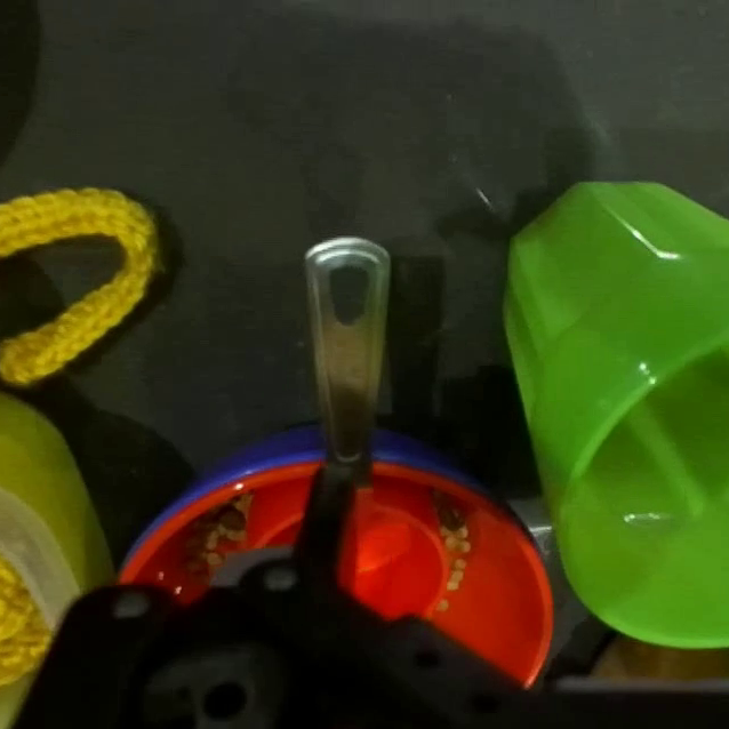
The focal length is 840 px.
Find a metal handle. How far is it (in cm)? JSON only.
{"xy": [344, 258], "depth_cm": 20.1}
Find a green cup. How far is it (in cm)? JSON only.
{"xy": [720, 375], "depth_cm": 24.3}
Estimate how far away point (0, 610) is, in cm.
22.2
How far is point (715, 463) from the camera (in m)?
0.227
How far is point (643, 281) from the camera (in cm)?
17.4
